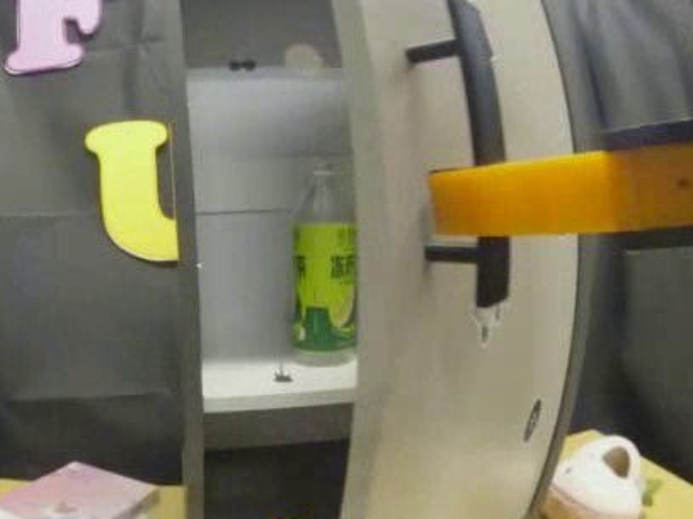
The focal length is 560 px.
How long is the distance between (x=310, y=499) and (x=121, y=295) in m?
0.53

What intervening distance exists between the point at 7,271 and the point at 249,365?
58.1cm

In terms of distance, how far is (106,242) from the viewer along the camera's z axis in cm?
87.9

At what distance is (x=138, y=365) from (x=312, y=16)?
0.71 m

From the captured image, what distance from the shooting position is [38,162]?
0.85 m

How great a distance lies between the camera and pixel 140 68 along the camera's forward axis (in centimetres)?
93.6

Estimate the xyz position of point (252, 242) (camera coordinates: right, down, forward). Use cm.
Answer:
(-11.9, -2.4, 68.8)

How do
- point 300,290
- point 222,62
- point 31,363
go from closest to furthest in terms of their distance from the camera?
1. point 300,290
2. point 222,62
3. point 31,363

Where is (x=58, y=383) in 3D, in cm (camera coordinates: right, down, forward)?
(-49.7, 26.1, 84.7)

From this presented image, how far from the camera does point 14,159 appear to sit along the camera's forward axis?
2.754 ft

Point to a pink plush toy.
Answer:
[596, 489]

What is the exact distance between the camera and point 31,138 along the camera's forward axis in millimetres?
855

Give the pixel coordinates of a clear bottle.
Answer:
(322, 264)

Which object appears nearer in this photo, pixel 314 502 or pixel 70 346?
pixel 314 502

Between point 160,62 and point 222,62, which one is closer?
point 222,62

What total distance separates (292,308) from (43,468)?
2.041ft

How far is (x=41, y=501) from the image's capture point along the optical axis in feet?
1.79

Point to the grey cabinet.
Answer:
[203, 317]

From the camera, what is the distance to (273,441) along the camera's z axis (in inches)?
27.67

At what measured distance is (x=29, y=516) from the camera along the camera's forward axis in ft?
1.66
